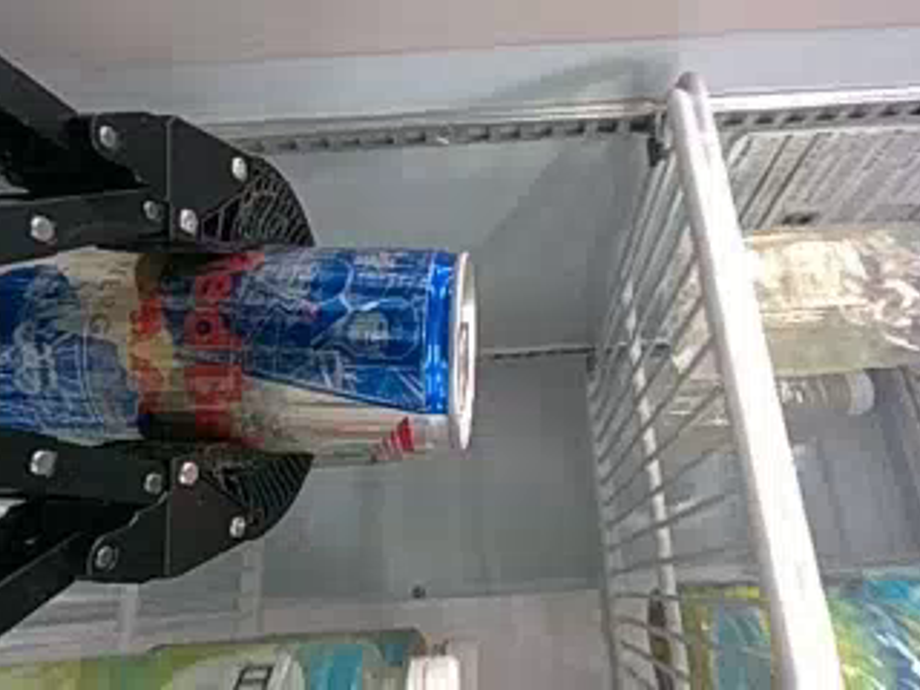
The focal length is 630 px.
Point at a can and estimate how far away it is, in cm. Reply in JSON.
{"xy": [283, 349], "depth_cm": 13.9}
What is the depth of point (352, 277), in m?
0.146
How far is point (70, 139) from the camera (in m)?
0.109
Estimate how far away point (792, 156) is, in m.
0.305
